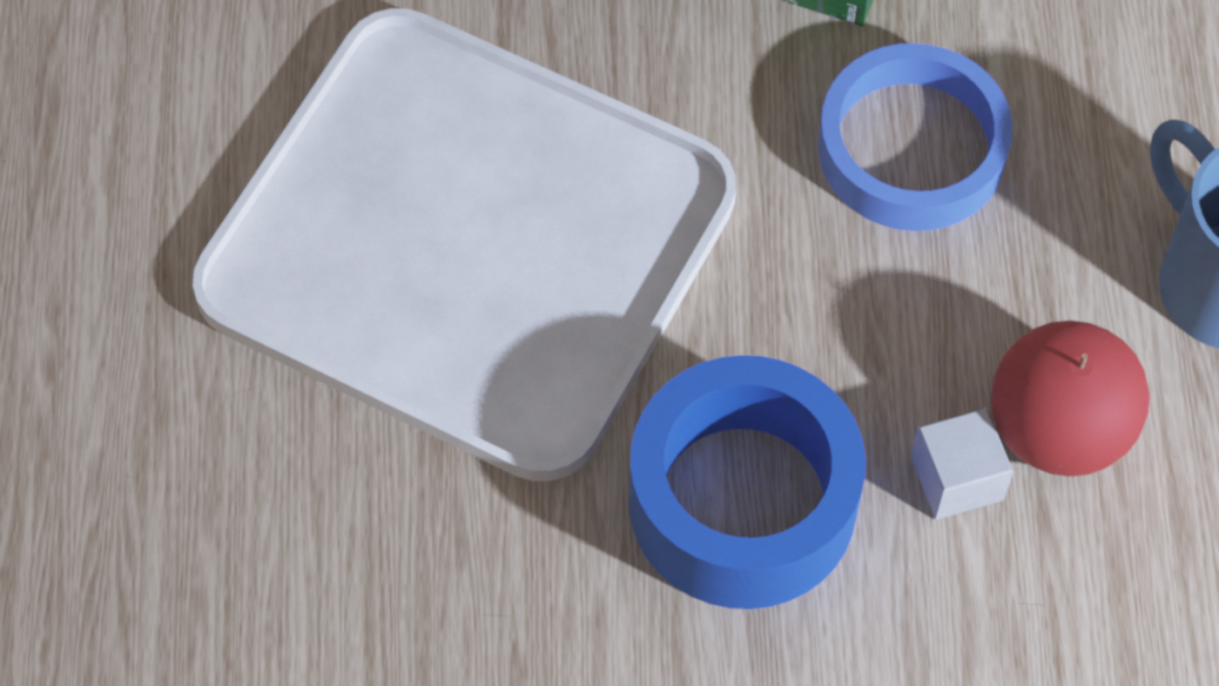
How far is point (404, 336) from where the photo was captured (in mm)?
1377

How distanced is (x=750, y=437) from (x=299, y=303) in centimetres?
22.7

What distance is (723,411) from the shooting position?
4.396 feet

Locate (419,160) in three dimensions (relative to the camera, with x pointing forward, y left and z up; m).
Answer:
(1.421, 0.094, 0.090)

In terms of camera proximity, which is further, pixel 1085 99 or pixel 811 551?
pixel 1085 99

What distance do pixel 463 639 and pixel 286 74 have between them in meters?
0.316

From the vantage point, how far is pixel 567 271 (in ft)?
4.574

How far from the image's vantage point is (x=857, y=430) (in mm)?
1308

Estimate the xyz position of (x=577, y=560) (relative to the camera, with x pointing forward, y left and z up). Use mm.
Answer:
(1330, 15, -100)

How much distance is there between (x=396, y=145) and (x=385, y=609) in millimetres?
244

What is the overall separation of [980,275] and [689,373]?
17.1 cm

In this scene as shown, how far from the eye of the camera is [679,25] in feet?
4.796

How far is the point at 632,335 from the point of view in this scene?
1379 mm

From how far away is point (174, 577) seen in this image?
1324 millimetres

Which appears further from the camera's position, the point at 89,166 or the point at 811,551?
the point at 89,166

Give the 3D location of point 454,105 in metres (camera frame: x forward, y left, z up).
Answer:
(1.436, 0.077, 0.118)

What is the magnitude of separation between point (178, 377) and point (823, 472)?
0.309 meters

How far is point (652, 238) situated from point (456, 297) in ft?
0.328

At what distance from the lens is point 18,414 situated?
4.463ft

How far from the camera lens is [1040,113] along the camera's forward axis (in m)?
1.440

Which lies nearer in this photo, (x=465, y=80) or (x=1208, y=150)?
(x=1208, y=150)
